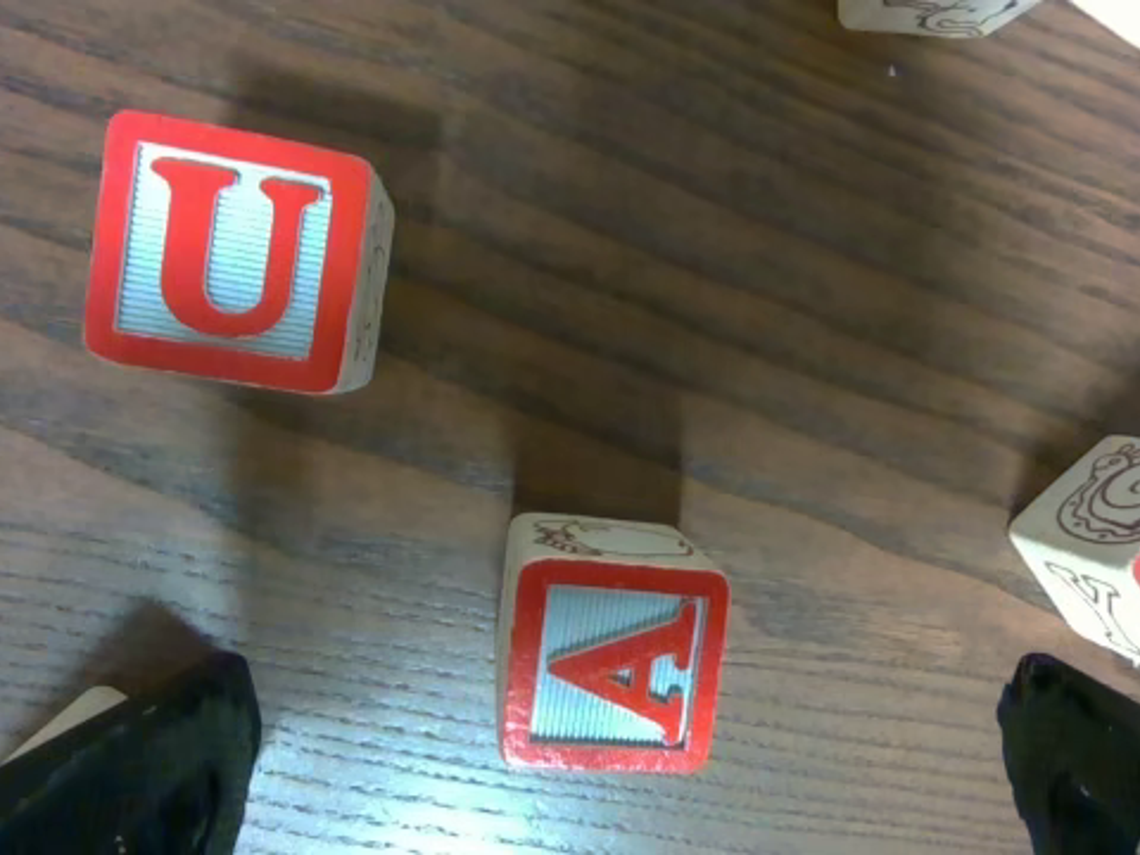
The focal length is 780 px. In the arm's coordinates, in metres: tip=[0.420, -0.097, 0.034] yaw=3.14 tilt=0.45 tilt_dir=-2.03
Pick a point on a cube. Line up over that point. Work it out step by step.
Cube: pixel (613, 592)
Going straight down, the gripper lands at: (600, 671)
Error right in the picture ≈ 0.001 m
Error up in the picture ≈ 0.011 m
Picture right, in the arm's axes = (cos(yaw), sin(yaw)) = (cos(3.14), sin(3.14)) = (-1.000, 0.002)
Picture up, in the arm's axes = (-sin(yaw), cos(yaw)) = (-0.002, -1.000)
Move = error right × picture right + error up × picture up = 0.001 × (-1.000, 0.002) + 0.011 × (-0.002, -1.000) = (-0.001, -0.011) m
Target = tip + move = (0.420, -0.097) + (-0.001, -0.011) = (0.419, -0.108) m
Length of the move = √((-0.001)² + (-0.011)²) = 0.011 m
Lined up before the move (within 0.02 m)? 0.011 < 0.02, so yes
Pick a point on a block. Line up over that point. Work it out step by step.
Block: pixel (245, 217)
Going straight down, the gripper lands at: (600, 671)
Error right in the picture ≈ -0.044 m
Error up in the picture ≈ 0.059 m
Picture right, in the arm's axes = (cos(yaw), sin(yaw)) = (cos(3.14), sin(3.14)) = (-1.000, 0.002)
Picture up, in the arm's axes = (-sin(yaw), cos(yaw)) = (-0.002, -1.000)
Move = error right × picture right + error up × picture up = -0.044 × (-1.000, 0.002) + 0.059 × (-0.002, -1.000) = (0.044, -0.059) m
Target = tip + move = (0.420, -0.097) + (0.044, -0.059) = (0.464, -0.156) m
Length of the move = √(0.044² + (-0.059)²) = 0.074 m
Lined up before the move (within 0.02 m)? 0.074 ≥ 0.02, so no
